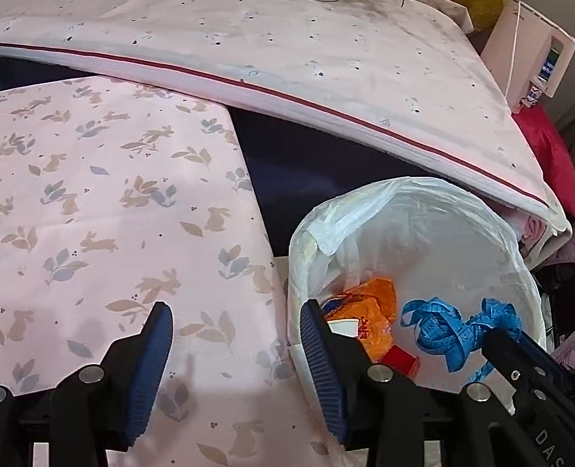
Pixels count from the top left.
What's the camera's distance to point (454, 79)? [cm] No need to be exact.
The depth is 49cm.
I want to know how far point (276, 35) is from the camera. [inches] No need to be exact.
16in.
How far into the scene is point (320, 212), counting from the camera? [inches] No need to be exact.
Roughly 10in.
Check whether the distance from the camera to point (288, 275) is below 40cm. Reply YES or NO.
YES
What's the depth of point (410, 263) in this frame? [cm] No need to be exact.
Depth: 38cm.
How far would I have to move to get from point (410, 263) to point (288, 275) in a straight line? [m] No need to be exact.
I get 0.21m.
